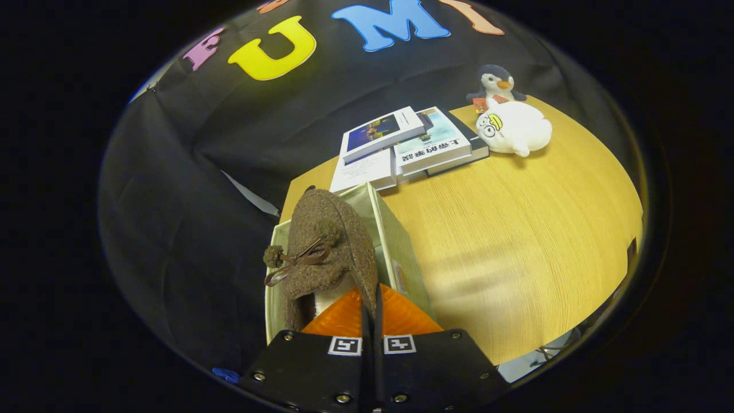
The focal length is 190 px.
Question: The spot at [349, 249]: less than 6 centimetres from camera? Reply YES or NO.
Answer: NO

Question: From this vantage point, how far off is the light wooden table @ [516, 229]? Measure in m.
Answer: 0.262 metres.

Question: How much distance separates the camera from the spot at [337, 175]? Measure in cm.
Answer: The camera is 47.7 centimetres from the spot at [337, 175].

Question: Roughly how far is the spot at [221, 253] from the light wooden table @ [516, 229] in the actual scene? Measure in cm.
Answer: My estimate is 99.1 centimetres.

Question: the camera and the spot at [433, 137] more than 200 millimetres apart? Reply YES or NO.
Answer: YES

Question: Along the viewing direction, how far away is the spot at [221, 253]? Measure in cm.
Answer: Its depth is about 61.1 centimetres.

